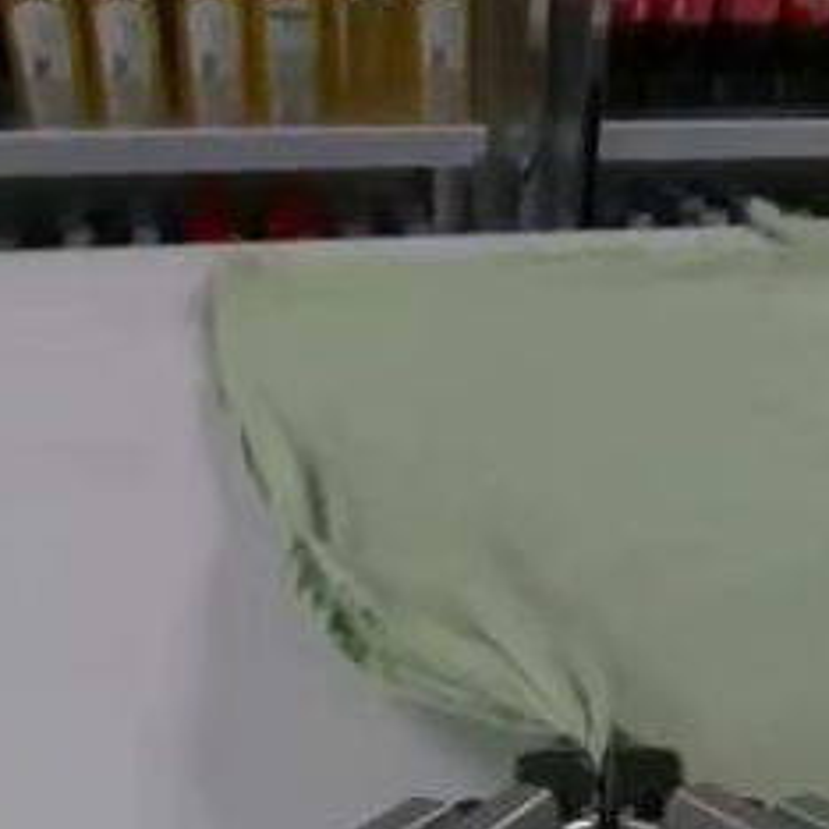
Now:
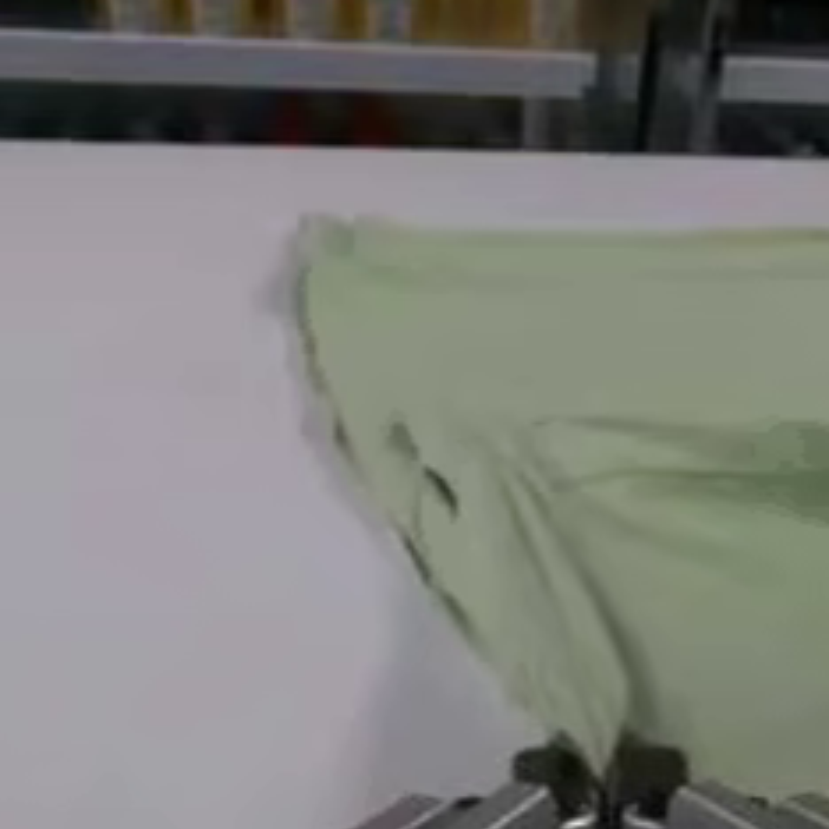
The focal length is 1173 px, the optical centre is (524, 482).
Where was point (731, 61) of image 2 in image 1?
[610, 125]
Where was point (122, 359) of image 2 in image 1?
[16, 442]
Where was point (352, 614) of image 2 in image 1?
[187, 635]
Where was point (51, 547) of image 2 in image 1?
out of view
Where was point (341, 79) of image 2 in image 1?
[250, 162]
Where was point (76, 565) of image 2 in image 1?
out of view
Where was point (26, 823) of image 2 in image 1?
out of view
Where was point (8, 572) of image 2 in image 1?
out of view
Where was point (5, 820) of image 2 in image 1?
out of view
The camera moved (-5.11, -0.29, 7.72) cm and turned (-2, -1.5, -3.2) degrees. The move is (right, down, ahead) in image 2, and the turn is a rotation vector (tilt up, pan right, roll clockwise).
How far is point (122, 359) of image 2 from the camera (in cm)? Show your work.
Same point in image 1: (16, 442)
Lens distortion: small
Without the rotation = (16, 442) rotated by (2, 1.5, 3.2) degrees = (55, 374)
Shift in x = 55 - 122 = -67 px
Pixels from centre = 55 - 524 = -469 px
Depth = (focal length * move right - pixels from centre * move ahead) / shift = (1173 * (-5.11) - (-469) * 7.72) / (-67) = (-5994.03 - (-3620.68)) / (-67) = -2373.35 / (-67) = 35.4 cm
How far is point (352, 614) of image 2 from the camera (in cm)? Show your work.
Same point in image 1: (187, 635)
Lens distortion: small
Without the rotation = (187, 635) rotated by (2, 1.5, 3.2) degrees = (214, 575)
Shift in x = 214 - 352 = -138 px
Pixels from centre = 214 - 524 = -310 px
Depth = (focal length * move right - pixels from centre * move ahead) / shift = (1173 * (-5.11) - (-310) * 7.72) / (-138) = (-5994.03 - (-2393.2)) / (-138) = -3600.83 / (-138) = 26.1 cm
